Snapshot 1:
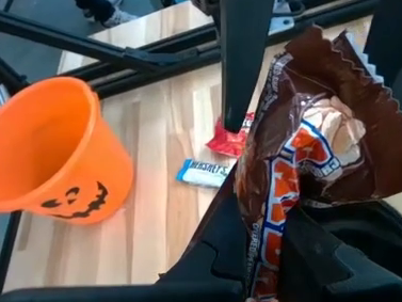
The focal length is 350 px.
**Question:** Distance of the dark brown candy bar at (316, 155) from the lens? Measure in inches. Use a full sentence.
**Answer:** The distance from the camera to the dark brown candy bar at (316, 155) is 3.2 inches.

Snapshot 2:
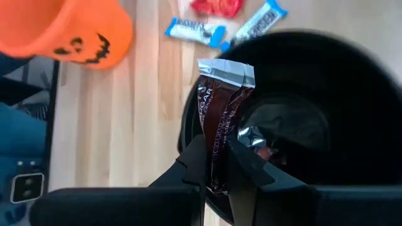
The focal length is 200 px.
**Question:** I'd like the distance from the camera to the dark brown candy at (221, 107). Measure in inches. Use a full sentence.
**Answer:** In camera coordinates, the dark brown candy at (221, 107) has a depth of 3.6 inches.

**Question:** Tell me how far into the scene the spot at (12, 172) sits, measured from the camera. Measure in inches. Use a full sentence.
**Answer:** The estimated depth of the spot at (12, 172) from the camera is 13.0 inches.

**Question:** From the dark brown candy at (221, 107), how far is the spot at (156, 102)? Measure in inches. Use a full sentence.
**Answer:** The actual distance between the dark brown candy at (221, 107) and the spot at (156, 102) is close to 9.4 inches.

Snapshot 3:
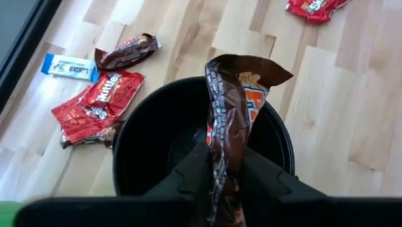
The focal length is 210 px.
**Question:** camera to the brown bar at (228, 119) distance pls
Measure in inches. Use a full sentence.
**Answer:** In camera coordinates, the brown bar at (228, 119) has a depth of 3.6 inches.

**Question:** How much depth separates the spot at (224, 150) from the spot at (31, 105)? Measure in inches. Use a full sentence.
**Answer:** The spot at (31, 105) is more remote from the camera than the spot at (224, 150) by 9.3 inches.

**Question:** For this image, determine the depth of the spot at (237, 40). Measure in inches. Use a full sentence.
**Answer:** The spot at (237, 40) is at a depth of 12.5 inches.

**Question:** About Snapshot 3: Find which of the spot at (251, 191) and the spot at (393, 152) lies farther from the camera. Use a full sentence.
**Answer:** Between the spot at (251, 191) and the spot at (393, 152), the object deeper in the scene is the spot at (393, 152).

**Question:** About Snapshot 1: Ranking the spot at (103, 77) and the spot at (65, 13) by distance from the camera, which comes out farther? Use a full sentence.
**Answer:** Of the spot at (103, 77) and the spot at (65, 13), the one with the larger depth is the spot at (65, 13).

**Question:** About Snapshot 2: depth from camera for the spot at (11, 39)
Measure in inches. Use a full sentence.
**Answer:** The spot at (11, 39) is at a depth of 10.7 inches.

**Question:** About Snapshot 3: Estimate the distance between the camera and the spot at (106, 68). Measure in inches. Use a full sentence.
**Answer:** Measured from the camera, the spot at (106, 68) is 12.1 inches away.

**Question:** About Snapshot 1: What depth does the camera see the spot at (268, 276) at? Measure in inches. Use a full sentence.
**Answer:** The distance between the lens and the spot at (268, 276) is 3.2 inches.

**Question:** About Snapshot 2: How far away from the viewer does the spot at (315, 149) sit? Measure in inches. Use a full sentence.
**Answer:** Seen from the camera, the spot at (315, 149) lies at a depth of 9.0 inches.

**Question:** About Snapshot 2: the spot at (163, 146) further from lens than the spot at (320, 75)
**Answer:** yes

